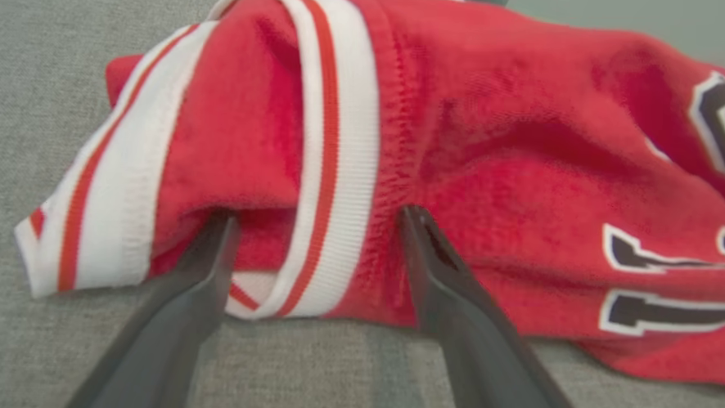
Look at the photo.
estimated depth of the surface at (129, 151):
0.08 m
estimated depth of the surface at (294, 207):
0.09 m
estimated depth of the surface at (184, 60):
0.09 m
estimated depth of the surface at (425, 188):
0.10 m
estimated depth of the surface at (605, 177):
0.11 m
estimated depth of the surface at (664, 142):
0.12 m
